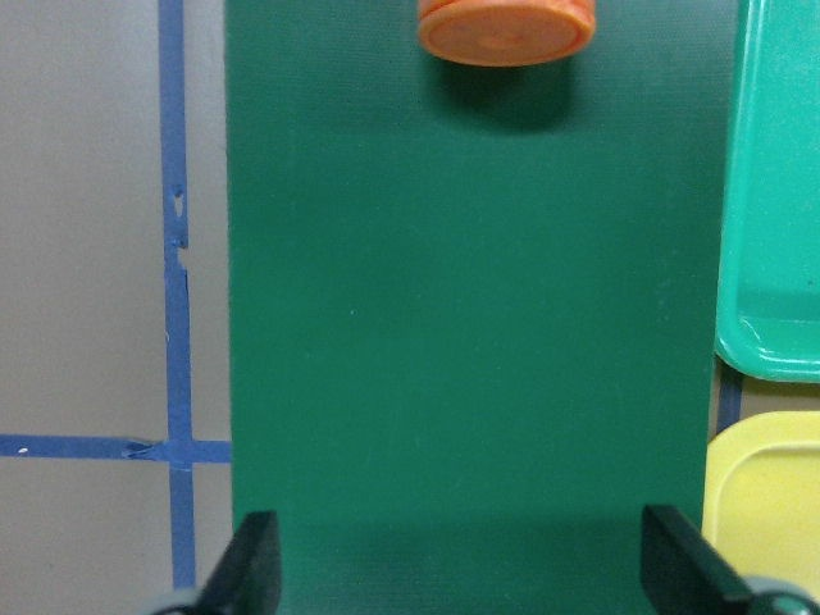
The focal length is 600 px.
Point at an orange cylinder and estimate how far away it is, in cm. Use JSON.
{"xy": [479, 32], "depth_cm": 14.7}
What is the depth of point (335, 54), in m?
0.17
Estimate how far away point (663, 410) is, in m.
0.19
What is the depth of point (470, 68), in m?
0.17
